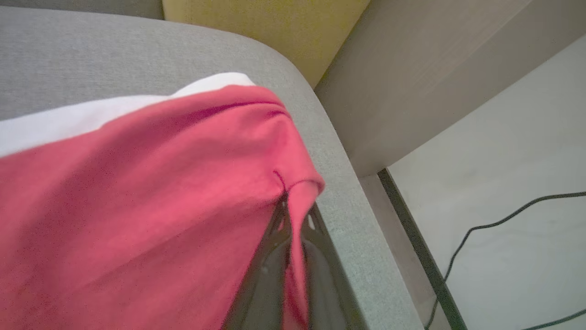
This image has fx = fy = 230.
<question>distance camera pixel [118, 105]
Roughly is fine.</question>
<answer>about 15cm</answer>
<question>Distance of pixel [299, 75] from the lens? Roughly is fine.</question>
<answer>about 27cm</answer>
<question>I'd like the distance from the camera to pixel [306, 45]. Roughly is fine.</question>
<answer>about 39cm</answer>
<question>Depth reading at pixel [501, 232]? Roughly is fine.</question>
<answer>about 51cm</answer>
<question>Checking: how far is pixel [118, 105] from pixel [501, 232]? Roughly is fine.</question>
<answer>about 72cm</answer>
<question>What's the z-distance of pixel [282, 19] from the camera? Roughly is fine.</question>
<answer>about 33cm</answer>
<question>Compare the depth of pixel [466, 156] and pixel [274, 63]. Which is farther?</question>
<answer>pixel [466, 156]</answer>
